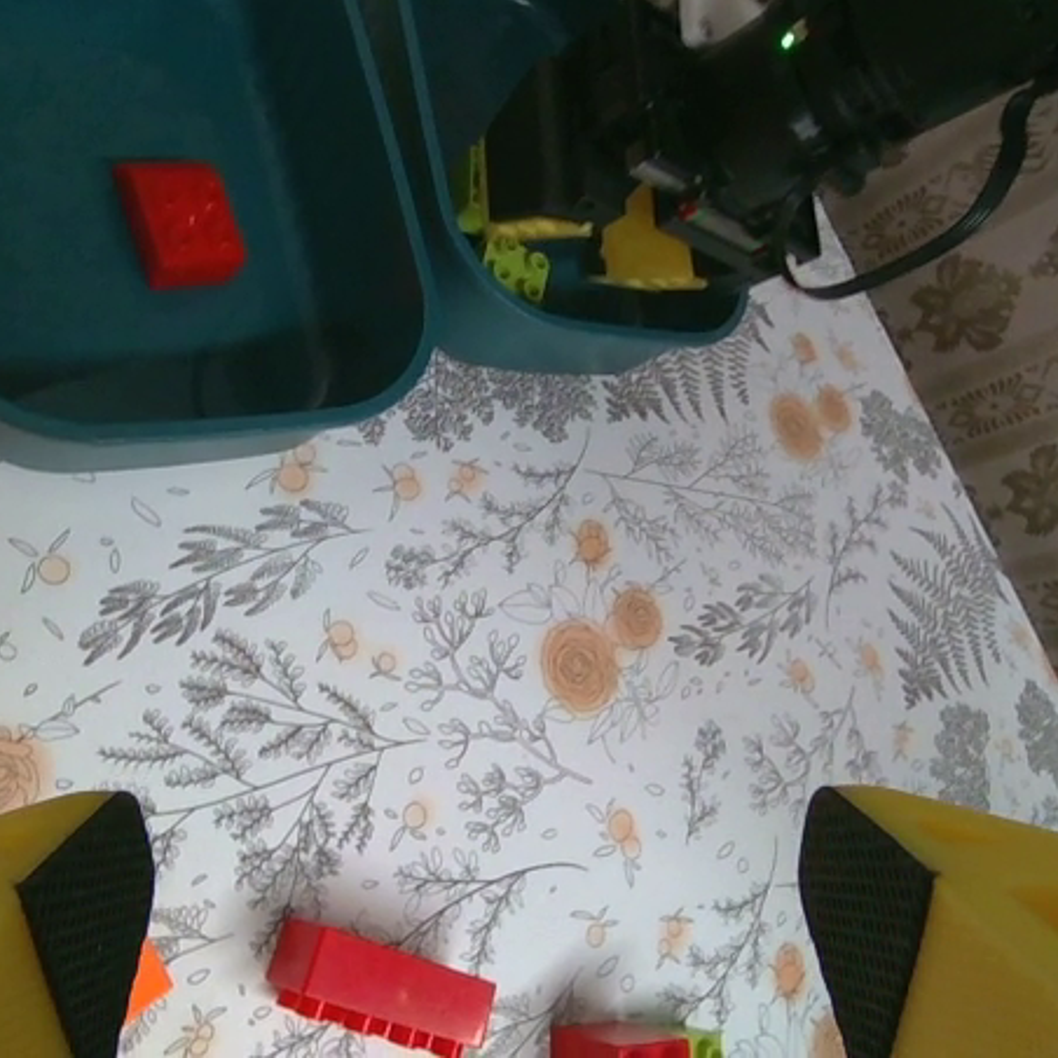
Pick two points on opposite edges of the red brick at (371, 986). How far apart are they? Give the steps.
Real size ≈ 7.0 cm
Opposite edges: (273, 957), (488, 1022)
Size in pixels = √((488 - 273)² + (1022 - 957)²) = 225 px
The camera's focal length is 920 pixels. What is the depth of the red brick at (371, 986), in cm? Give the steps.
Depth = focal length · real size / size in pixels = 920 · 7.0 / 225 = 28.6 cm
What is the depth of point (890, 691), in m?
0.480
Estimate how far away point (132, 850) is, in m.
0.091
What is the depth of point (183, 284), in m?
0.330
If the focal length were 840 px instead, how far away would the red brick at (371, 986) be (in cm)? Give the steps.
Depth = focal length · real size / size in pixels = 840 · 7.0 / 225 = 26.1 cm
